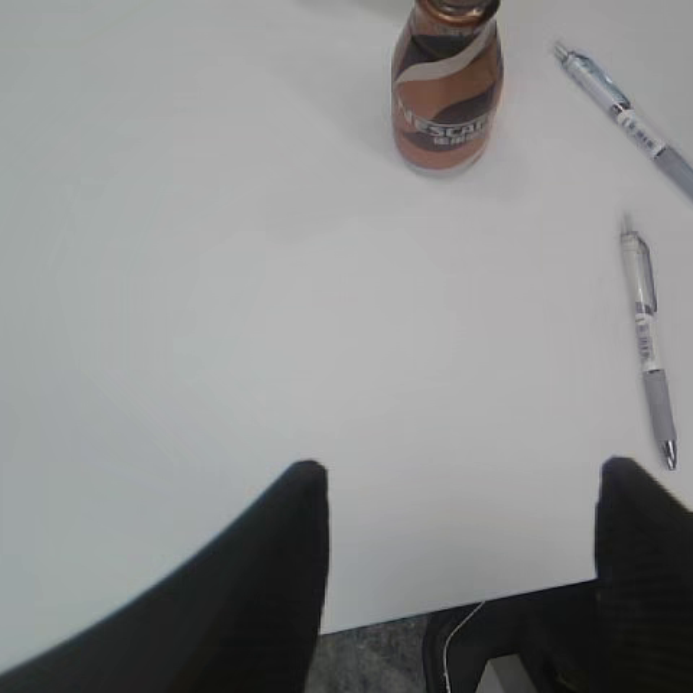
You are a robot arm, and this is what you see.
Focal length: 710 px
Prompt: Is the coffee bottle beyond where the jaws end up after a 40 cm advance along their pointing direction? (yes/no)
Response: no

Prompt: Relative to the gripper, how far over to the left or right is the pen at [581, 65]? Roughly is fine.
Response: Laterally, the pen at [581, 65] lies away from the gripper tips by 8 cm to the right.

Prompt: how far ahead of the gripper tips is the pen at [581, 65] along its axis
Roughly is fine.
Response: Depth-wise, along the approach, the pen at [581, 65] lies in front of the fingers by 37 cm.

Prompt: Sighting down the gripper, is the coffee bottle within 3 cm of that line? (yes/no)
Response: no

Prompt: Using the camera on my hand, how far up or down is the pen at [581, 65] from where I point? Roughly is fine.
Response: On the wrist cam picture, the pen at [581, 65] is away from where the fingers aim, vertically, by 6 cm up.

